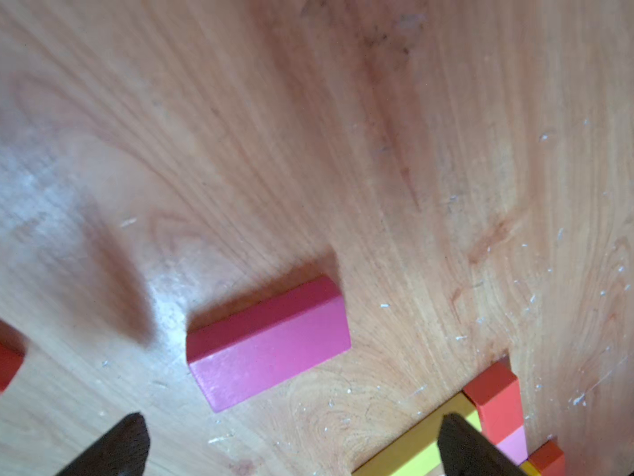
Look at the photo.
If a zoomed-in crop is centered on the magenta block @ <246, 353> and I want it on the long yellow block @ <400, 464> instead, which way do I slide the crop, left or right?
right

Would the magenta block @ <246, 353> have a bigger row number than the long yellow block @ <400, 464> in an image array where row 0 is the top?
no

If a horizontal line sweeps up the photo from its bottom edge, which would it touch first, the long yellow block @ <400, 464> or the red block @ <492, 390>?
the long yellow block

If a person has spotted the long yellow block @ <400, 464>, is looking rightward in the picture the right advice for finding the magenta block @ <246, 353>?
no

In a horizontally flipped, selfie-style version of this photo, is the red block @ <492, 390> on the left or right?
left

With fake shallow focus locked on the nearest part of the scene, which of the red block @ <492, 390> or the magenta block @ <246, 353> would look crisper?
the magenta block

